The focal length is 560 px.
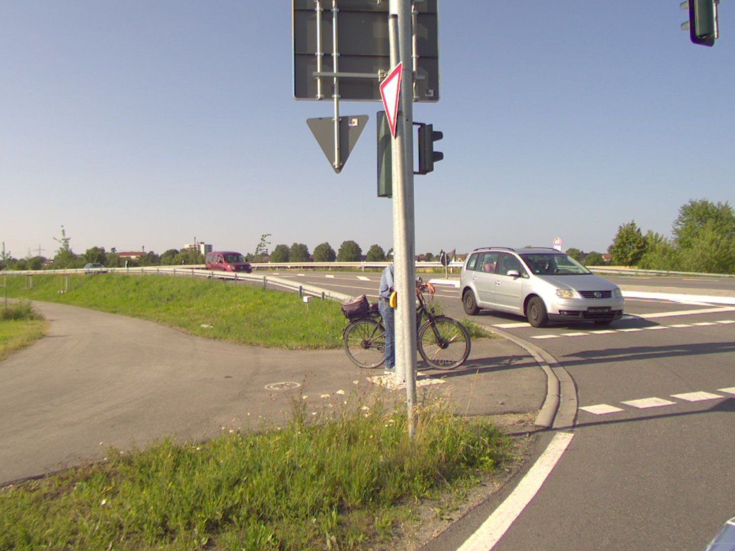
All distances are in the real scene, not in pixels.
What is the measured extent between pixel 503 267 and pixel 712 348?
16.4 ft

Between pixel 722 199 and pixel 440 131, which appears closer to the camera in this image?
pixel 440 131

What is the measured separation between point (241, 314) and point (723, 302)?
1414 cm

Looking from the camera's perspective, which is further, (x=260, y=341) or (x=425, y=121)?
(x=260, y=341)

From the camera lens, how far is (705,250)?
42636mm

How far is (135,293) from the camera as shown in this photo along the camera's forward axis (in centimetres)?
3544

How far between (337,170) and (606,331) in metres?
6.68

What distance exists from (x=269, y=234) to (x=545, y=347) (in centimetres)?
5541

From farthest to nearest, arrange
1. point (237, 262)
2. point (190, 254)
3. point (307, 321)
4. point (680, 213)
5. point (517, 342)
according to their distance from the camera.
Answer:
1. point (680, 213)
2. point (190, 254)
3. point (237, 262)
4. point (307, 321)
5. point (517, 342)

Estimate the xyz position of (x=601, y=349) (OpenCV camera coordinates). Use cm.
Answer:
(349, 107, 911)

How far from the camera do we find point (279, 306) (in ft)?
62.5

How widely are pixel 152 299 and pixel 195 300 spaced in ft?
20.3

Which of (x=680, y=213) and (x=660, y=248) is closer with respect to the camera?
(x=660, y=248)

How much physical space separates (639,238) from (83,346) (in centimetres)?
4546

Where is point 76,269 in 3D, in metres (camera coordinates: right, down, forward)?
(-32.11, -0.52, 58.42)

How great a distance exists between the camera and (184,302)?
1093 inches

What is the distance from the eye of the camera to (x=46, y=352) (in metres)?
10.6

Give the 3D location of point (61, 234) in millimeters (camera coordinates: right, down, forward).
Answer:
(-28859, -3642, 49699)

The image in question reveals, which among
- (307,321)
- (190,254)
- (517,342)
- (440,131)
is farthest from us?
(190,254)

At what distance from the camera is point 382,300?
777cm

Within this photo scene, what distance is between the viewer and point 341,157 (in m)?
7.34

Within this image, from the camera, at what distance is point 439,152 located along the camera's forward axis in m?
7.41

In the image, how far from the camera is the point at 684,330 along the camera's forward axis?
11284 mm
